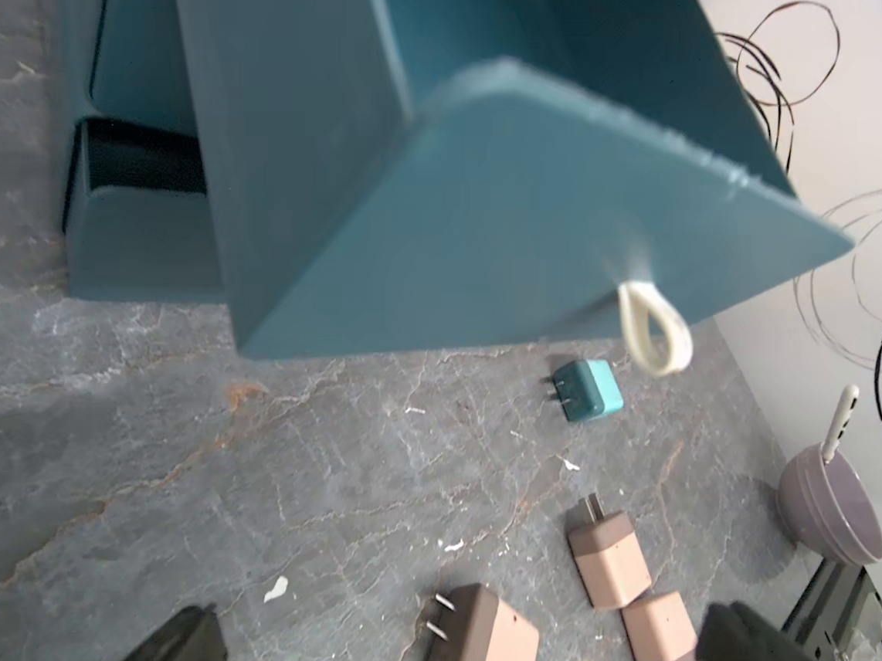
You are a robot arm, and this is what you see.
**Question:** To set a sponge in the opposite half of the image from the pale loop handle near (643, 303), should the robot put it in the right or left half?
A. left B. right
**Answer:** A

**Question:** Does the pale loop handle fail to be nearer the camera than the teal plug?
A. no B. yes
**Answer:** A

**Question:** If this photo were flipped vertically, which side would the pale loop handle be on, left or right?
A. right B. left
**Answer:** A

